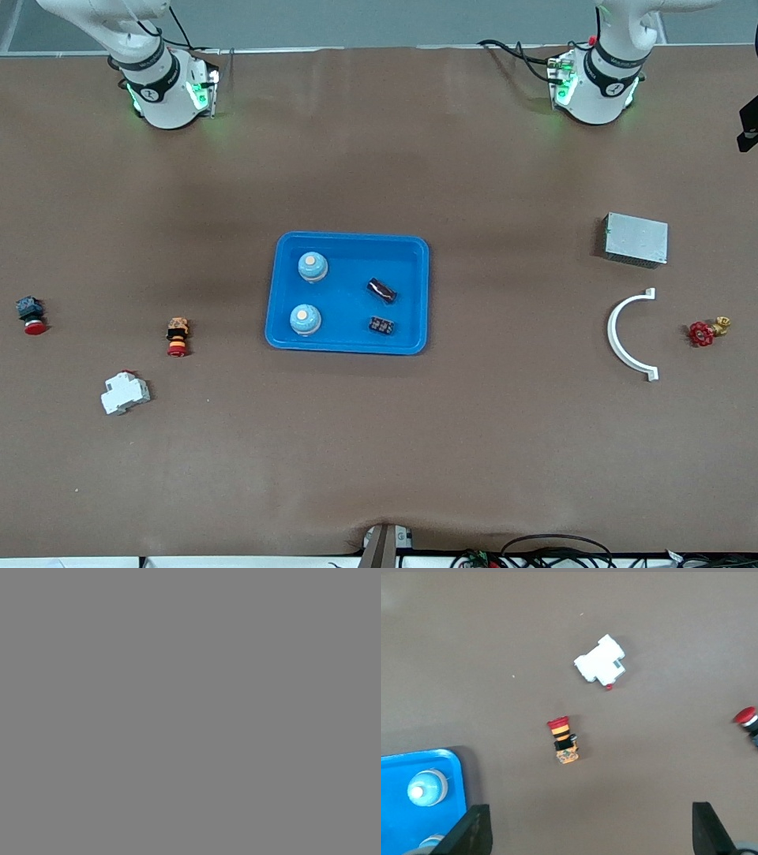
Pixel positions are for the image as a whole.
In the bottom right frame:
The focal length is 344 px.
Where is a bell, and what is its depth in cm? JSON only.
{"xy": [426, 787], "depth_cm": 58.6}
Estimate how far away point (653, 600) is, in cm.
60.1
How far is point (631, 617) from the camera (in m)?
0.60
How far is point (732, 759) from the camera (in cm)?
58.1
